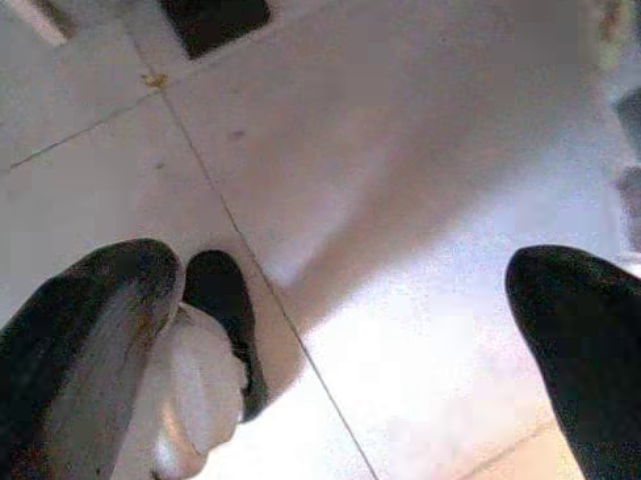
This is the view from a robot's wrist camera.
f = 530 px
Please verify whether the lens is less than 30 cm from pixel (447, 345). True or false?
False.
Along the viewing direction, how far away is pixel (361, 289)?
61.0 cm.
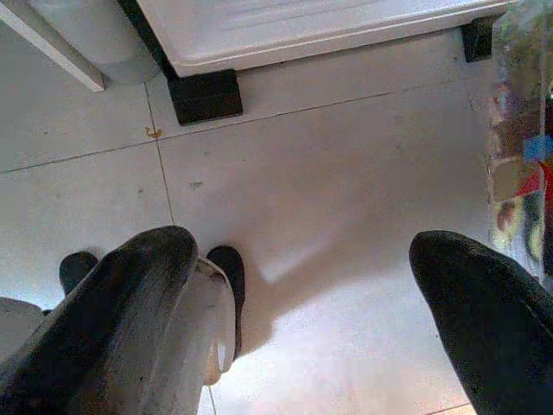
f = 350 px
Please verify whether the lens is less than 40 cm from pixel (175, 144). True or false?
False.
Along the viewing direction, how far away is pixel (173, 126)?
57.2 cm.
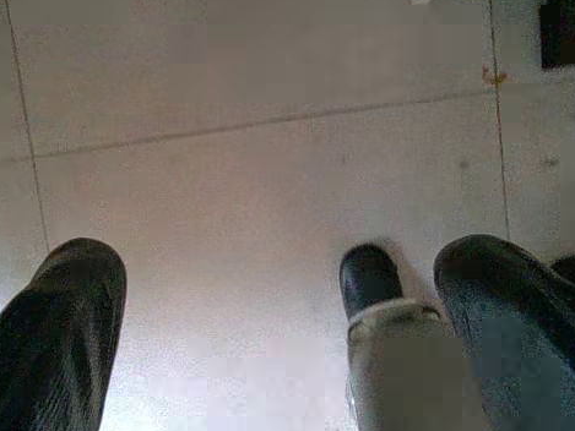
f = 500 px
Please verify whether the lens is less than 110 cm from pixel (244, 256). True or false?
True.
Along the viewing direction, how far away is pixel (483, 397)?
9.2 cm.
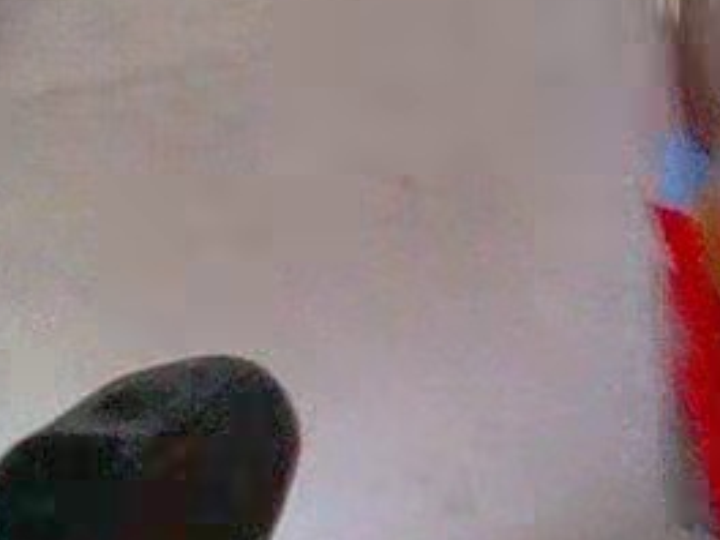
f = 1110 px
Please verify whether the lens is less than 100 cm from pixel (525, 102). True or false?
True.
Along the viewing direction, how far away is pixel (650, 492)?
61.8 cm.
